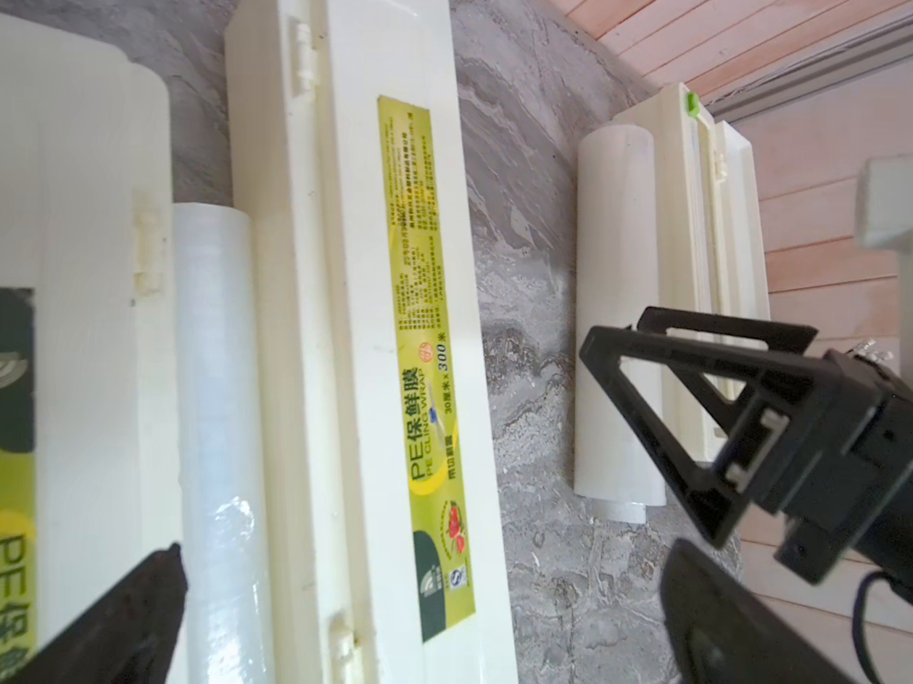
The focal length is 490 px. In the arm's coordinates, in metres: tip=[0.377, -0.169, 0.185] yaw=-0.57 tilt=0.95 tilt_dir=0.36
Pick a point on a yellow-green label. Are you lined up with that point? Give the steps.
Yellow-green label: pixel (406, 131)
Where the gripper would land, going straight down: (212, 493)
Gap right in the image ~ 0.052 m
Gap up in the image ~ 0.141 m
Image right, in the arm's axes = (cos(yaw), sin(yaw)) = (cos(-0.57), sin(-0.57)) = (0.842, -0.540)
Image up, in the arm's axes = (-sin(yaw), cos(yaw)) = (0.540, 0.842)
Move = gap right * image right + gap up * image up = 0.052 * (0.842, -0.540) + 0.141 * (0.540, 0.842) = (0.120, 0.091) m
Goal = tip + move = (0.377, -0.169) + (0.120, 0.091) = (0.497, -0.078) m
Length of the move = sqrt(0.120**2 + 0.091**2) = 0.151 m
Lined up (within 0.02 m)? 0.151 >= 0.02, so no
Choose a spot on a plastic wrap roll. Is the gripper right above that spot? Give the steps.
Plastic wrap roll: pixel (217, 364)
Where the gripper would land, going straight down: (212, 493)
Gap right in the image ~ -0.003 m
Gap up in the image ~ 0.046 m
Image right, in the arm's axes = (cos(yaw), sin(yaw)) = (cos(-0.57), sin(-0.57)) = (0.842, -0.540)
Image up, in the arm's axes = (-sin(yaw), cos(yaw)) = (0.540, 0.842)
Move = gap right * image right + gap up * image up = -0.003 * (0.842, -0.540) + 0.046 * (0.540, 0.842) = (0.022, 0.040) m
Goal = tip + move = (0.377, -0.169) + (0.022, 0.040) = (0.399, -0.129) m
Length of the move = sqrt(0.022**2 + 0.040**2) = 0.046 m
Lined up (within 0.02 m)? 0.046 >= 0.02, so no
